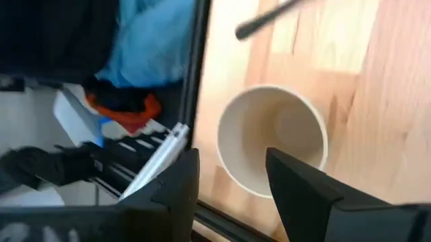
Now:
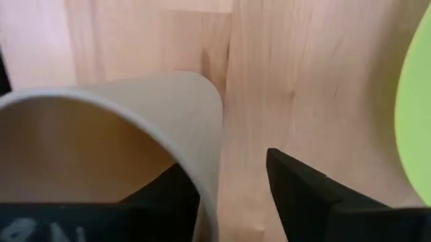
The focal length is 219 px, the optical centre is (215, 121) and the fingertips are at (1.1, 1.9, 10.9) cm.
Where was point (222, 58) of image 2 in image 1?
[347, 103]
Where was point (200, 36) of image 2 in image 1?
[333, 87]
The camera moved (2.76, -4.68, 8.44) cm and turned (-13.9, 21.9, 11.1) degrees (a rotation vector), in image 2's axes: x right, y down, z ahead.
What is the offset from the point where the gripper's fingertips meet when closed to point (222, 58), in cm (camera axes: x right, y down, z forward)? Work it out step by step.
In image 1: (347, 103)
Lens distortion: small
With the camera's turn undone = (347, 103) rotated by (13.9, -21.9, -11.1) degrees = (245, 37)
Shift in x = 245 - 222 = 23 px
Pixels from centre = 245 - 215 = 30 px
Depth = (focal length * move right - pixels from centre * move ahead) / shift = (219 * 2.76 - 30 * 8.44) / 23 = (604.44 - 253.2) / 23 = 351.24 / 23 = 15.3 cm
Right of the camera = (x - centre x) * depth / focal length = (222 - 215) * 15.3 / 219 = 0.5 cm
Down from the camera = (y - centre y) * depth / focal length = (58 - 121) * 15.3 / 219 = -4.4 cm
From the fingertips = (right, down, depth) - fingertips = (0.5, -4.4, 15.3) - (1.1, 1.9, 10.9) = (-0.6, -6.3, 4.4) cm
Between the fingers? no
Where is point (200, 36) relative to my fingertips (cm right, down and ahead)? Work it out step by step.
In image 1: (333, 87)
Lens distortion: small
With the camera's turn undone = (333, 87) rotated by (13.9, -21.9, -11.1) degrees = (231, 22)
Shift in x = 231 - 200 = 31 px
Pixels from centre = 231 - 215 = 16 px
Depth = (focal length * move right - pixels from centre * move ahead) / shift = (219 * 2.76 - 16 * 8.44) / 31 = (604.44 - 135.04) / 31 = 469.4 / 31 = 15.1 cm
Right of the camera = (x - centre x) * depth / focal length = (200 - 215) * 15.1 / 219 = -1.0 cm
Down from the camera = (y - centre y) * depth / focal length = (36 - 121) * 15.1 / 219 = -5.9 cm
From the fingertips = (right, down, depth) - fingertips = (-1.0, -5.9, 15.1) - (1.1, 1.9, 10.9) = (-2.1, -7.8, 4.2) cm
Between the fingers? no
